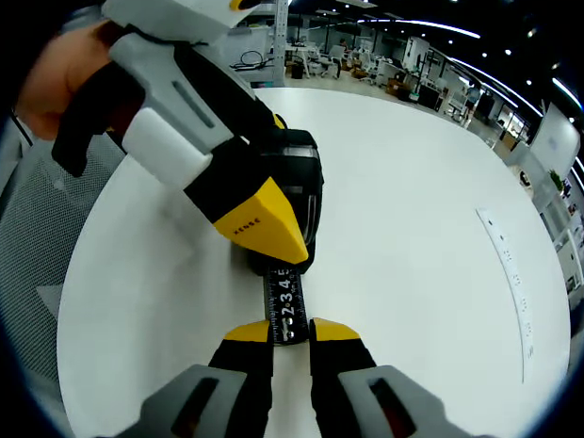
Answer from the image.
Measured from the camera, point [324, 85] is 300.3cm away.
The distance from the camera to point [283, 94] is 41.5cm.
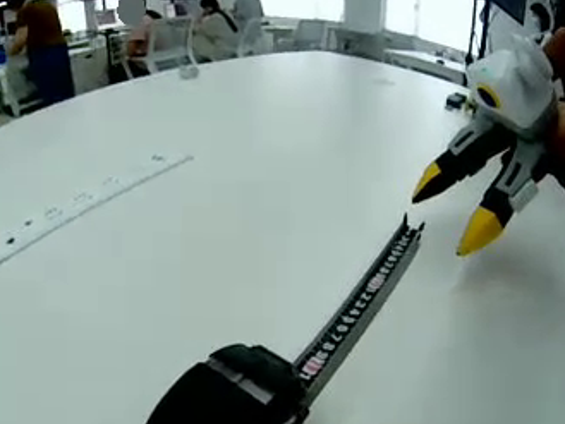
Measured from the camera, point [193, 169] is 46.8cm away.
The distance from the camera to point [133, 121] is 65.6cm.
